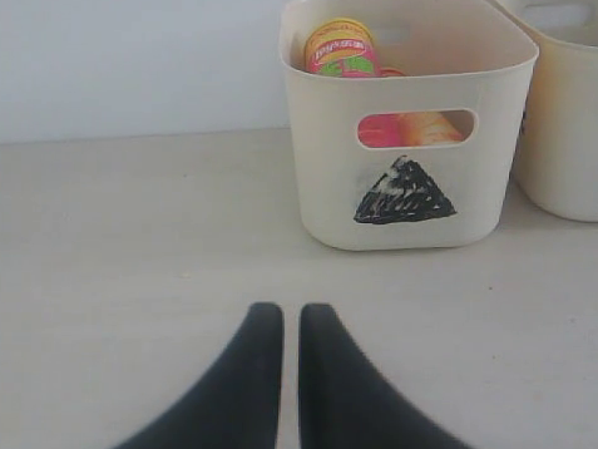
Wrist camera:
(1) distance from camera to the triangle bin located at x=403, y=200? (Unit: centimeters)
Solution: 45.7 centimeters
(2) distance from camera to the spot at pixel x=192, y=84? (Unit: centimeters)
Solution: 66.0 centimeters
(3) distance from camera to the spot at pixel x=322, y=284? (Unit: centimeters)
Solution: 45.3 centimeters
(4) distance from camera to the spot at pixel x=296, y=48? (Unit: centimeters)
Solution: 60.4 centimeters
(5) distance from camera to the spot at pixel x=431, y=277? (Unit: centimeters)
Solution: 45.1 centimeters
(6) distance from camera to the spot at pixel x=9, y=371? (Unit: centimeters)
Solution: 40.4 centimeters
